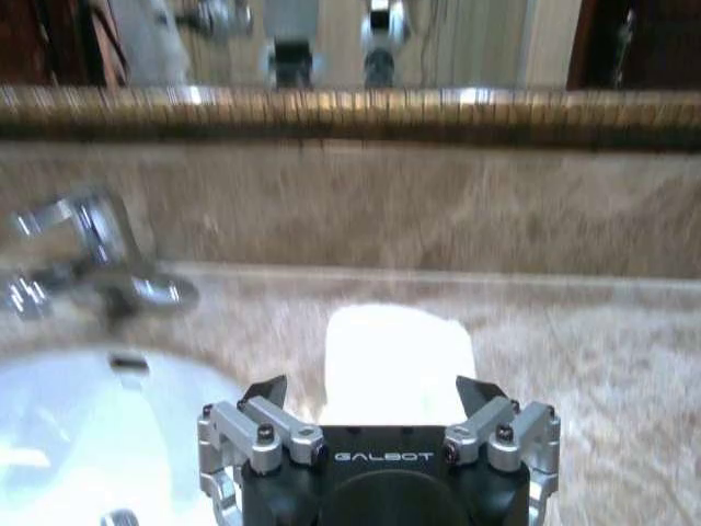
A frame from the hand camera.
<question>Report the depth value at the surface at <146, 250>.
[1] 12.3 centimetres [2] 23.9 centimetres [3] 46.3 centimetres</question>
<answer>[3] 46.3 centimetres</answer>
<question>The surface at <662, 115> vs the surface at <83, 306>, which is nearer the lens?
[1] the surface at <662, 115> [2] the surface at <83, 306></question>
<answer>[1] the surface at <662, 115></answer>
<question>Give me the direct distance from the surface at <83, 306> to the surface at <133, 300>.
[1] 8.6 centimetres [2] 4.8 centimetres [3] 15.6 centimetres [4] 28.3 centimetres</question>
<answer>[1] 8.6 centimetres</answer>
